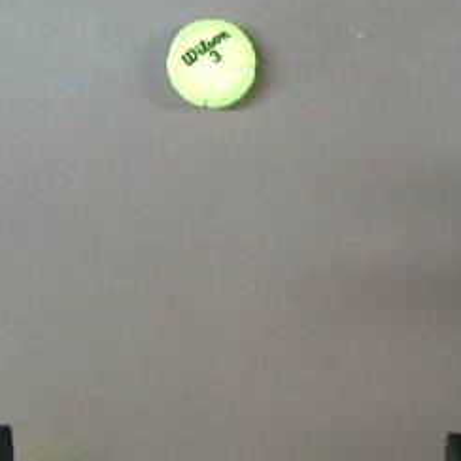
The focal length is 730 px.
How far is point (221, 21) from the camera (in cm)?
56.5
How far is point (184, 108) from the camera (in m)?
0.616
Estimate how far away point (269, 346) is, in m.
0.642
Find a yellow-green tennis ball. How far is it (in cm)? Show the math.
Pixel: (214, 61)
Opposite edges: (167, 63), (256, 63)
Apparent size = 256 − 167 = 89 px
True size ≈ 6.8 cm
Depth = focal length × true size / apparent size = 730 × 6.8 / 89 = 55.8 cm
